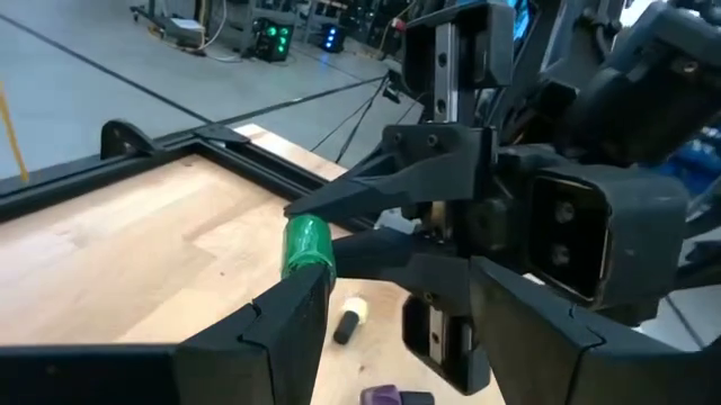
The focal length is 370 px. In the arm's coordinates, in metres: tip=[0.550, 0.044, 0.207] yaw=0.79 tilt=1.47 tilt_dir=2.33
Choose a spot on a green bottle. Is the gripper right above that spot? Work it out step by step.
Green bottle: pixel (306, 235)
Where the gripper would land: below the image
Error right in the image ≈ -0.029 m
Error up in the image ≈ 0.012 m
Image right, in the arm's axes = (cos(yaw), sin(yaw)) = (cos(0.79), sin(0.79)) = (0.704, 0.710)
Image up, in the arm's axes = (-sin(yaw), cos(yaw)) = (-0.710, 0.704)
Move = error right × image right + error up × image up = -0.029 × (0.704, 0.710) + 0.012 × (-0.710, 0.704) = (-0.029, -0.012) m
Goal = tip + move = (0.550, 0.044) + (-0.029, -0.012) = (0.521, 0.032) m
Distance to move = √((-0.029)² + (-0.012)²) = 0.031 m
Lined up (within 0.02 m)? 0.031 ≥ 0.02, so no
